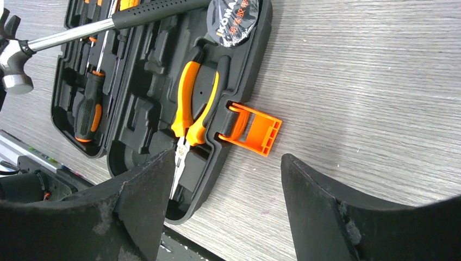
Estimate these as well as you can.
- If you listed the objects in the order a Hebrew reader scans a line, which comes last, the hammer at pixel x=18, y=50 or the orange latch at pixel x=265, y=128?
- The hammer.
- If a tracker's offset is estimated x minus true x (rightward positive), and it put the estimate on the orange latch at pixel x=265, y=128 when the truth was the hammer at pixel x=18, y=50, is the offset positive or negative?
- Positive.
